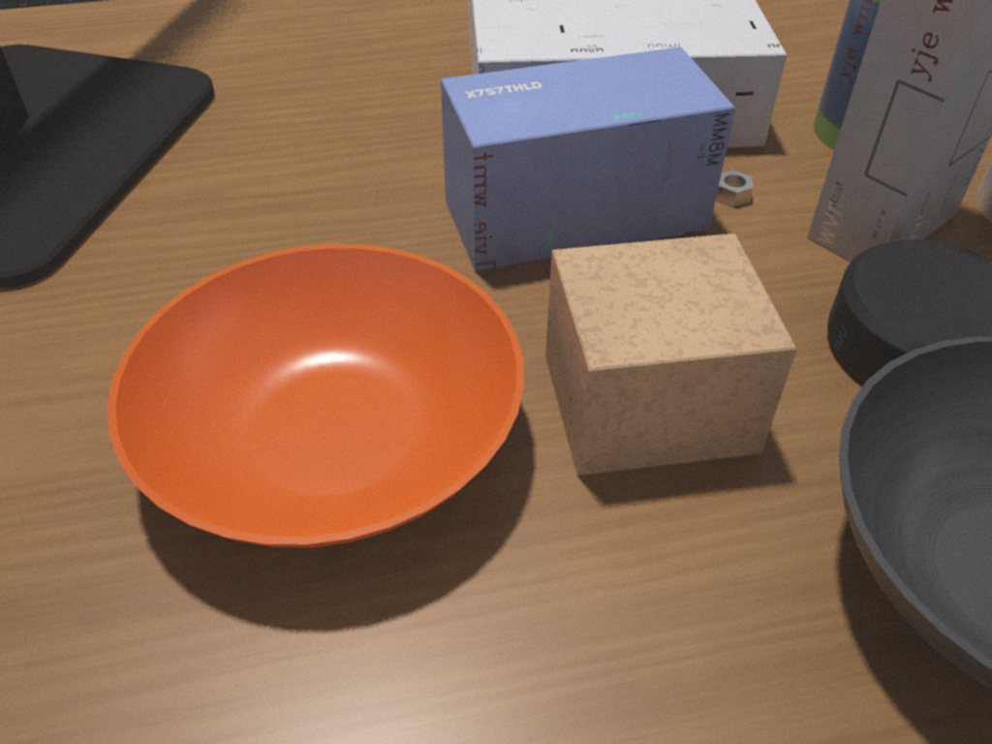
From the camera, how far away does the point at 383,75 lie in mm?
620

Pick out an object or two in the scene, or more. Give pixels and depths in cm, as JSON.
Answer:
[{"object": "nut", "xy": [734, 188], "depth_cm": 51.3}, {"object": "box", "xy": [664, 353], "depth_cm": 34.6}]

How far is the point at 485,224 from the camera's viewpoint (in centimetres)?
45.7

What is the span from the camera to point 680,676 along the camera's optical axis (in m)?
0.325

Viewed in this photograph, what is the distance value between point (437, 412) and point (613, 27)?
27.4cm

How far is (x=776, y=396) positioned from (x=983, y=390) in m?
0.089

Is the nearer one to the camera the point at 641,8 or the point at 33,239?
the point at 33,239

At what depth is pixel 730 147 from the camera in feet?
1.839

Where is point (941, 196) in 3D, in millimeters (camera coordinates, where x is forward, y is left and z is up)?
(477, -231, 91)

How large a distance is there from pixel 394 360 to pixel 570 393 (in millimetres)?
89

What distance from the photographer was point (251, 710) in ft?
1.034

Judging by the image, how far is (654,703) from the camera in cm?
31.8

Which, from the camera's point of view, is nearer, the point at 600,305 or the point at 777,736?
the point at 777,736

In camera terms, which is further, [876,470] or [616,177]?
[616,177]

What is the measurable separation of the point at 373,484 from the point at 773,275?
9.39 inches

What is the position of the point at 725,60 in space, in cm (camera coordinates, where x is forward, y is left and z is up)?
(51.8, -12.9, 17.5)

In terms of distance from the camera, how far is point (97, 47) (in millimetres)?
644

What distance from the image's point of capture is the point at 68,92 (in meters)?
0.582
